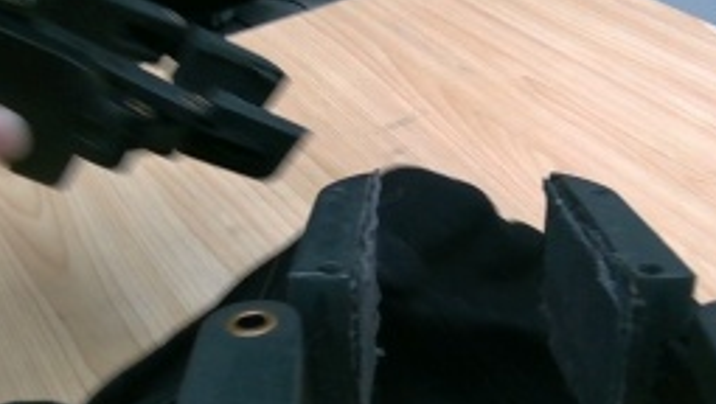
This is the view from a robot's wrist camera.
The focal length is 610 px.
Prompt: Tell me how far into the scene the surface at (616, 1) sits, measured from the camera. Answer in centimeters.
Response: It's roughly 47.1 cm from the lens.

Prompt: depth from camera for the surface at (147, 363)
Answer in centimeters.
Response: The camera is 24.2 cm from the surface at (147, 363).

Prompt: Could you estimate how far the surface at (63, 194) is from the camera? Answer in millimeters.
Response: The camera is 314 mm from the surface at (63, 194).

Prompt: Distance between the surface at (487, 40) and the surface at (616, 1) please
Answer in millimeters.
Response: Around 134 mm, point to point.

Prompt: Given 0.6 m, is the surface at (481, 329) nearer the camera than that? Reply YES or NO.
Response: YES

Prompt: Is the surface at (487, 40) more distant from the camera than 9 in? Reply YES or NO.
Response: YES

